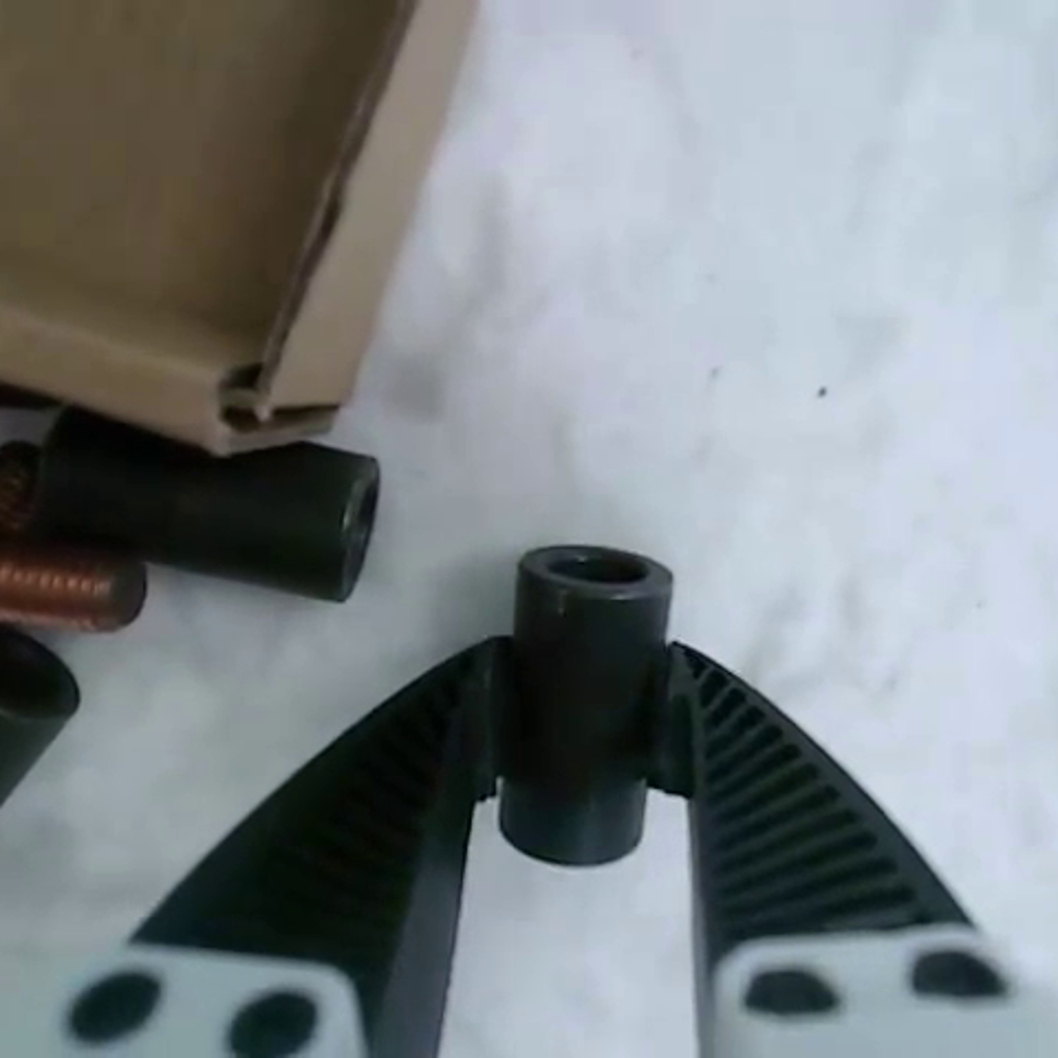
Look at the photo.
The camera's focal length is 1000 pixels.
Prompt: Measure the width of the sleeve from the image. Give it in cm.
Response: approx. 1.6 cm

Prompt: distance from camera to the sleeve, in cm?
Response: approx. 11.1 cm

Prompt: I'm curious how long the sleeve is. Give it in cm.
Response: approx. 3.8 cm

